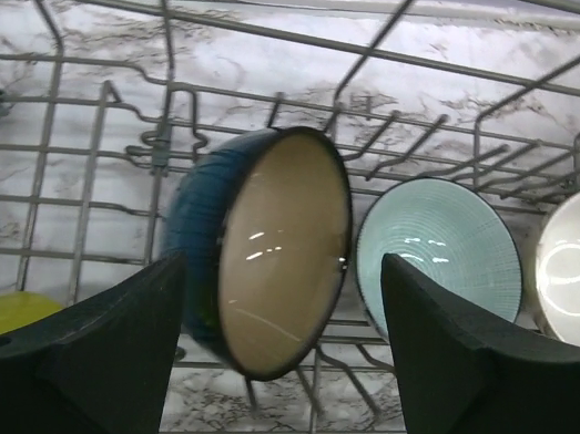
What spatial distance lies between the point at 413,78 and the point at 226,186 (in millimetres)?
251

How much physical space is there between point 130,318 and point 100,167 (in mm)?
225

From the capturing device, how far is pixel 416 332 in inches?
4.01

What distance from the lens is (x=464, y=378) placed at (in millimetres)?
72

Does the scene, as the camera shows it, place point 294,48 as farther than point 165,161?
Yes

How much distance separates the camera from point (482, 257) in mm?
289

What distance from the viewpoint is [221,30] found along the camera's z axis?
1.081 ft

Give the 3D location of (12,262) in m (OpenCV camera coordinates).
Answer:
(-0.176, 0.029, 0.279)

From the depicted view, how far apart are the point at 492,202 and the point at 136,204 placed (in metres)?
0.279

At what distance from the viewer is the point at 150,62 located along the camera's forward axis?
31.5 centimetres

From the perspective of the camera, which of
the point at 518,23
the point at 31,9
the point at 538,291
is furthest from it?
the point at 518,23

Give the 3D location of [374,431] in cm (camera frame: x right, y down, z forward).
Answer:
(6.0, 15.3, 31.0)

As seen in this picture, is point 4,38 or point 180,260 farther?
point 4,38

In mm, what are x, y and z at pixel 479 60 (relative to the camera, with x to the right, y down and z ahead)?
(167, -138, 373)

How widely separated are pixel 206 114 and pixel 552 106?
0.306 m

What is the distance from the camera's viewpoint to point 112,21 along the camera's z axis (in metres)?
0.314

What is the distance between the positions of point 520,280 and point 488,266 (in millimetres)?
22

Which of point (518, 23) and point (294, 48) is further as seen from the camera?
point (518, 23)

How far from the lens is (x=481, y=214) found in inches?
11.05

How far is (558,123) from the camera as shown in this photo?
37.9 centimetres

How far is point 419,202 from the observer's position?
0.904ft

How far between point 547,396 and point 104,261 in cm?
28.4

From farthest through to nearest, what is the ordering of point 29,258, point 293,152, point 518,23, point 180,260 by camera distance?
point 518,23
point 29,258
point 293,152
point 180,260
